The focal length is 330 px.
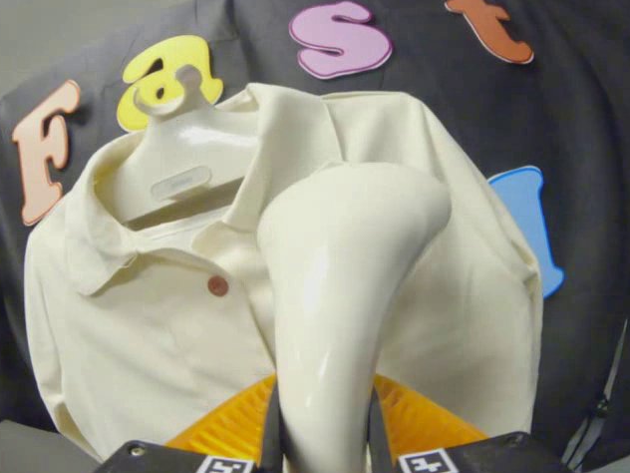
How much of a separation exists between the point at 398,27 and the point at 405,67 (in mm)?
136

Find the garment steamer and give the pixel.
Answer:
[340, 283]

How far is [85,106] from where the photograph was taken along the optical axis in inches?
21.12

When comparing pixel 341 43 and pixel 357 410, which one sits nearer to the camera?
pixel 357 410

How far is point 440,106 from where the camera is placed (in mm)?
550

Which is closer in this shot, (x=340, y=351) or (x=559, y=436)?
(x=340, y=351)

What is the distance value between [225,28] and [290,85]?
9.64 inches

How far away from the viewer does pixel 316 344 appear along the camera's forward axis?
0.350 feet

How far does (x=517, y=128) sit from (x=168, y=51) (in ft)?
2.50

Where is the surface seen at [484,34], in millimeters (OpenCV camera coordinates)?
(396, -551, 549)

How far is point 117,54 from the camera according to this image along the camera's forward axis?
21.55 inches

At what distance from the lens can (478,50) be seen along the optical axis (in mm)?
552

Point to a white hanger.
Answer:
(180, 154)

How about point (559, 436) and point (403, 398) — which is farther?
point (559, 436)

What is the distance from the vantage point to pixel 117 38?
0.55 m

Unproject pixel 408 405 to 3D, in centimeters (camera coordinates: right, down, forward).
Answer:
(3.4, 7.1, 10.1)

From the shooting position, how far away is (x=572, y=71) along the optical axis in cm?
52.8

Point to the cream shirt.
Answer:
[151, 333]

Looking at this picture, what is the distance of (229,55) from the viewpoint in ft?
1.82

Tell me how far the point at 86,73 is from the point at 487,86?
0.92m
